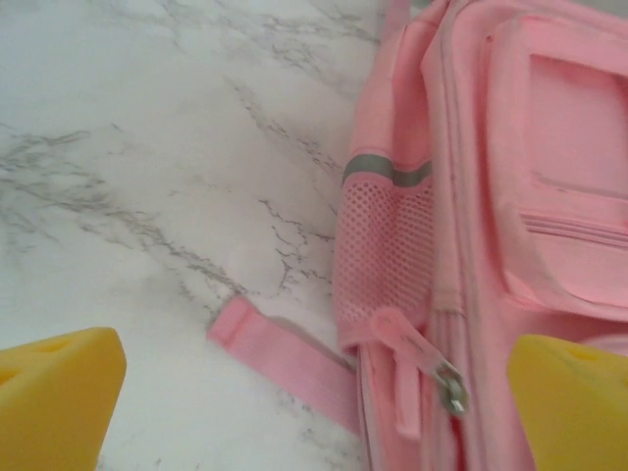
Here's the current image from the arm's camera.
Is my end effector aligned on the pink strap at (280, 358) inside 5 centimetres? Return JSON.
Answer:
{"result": false}
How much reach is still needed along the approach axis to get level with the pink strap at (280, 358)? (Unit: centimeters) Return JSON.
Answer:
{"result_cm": 7.3}
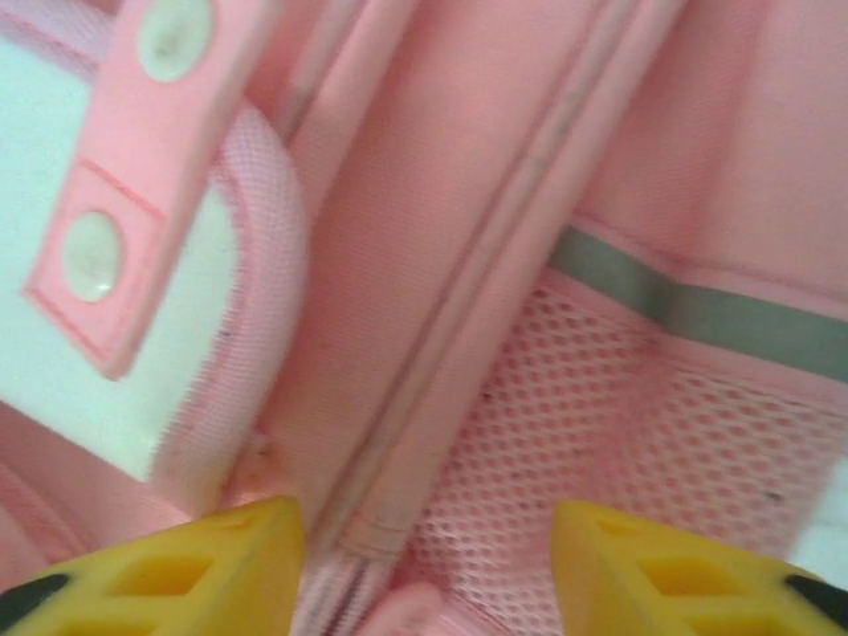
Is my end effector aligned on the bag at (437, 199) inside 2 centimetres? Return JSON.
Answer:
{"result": false}
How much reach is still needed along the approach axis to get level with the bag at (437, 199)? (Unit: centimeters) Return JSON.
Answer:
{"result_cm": 1.5}
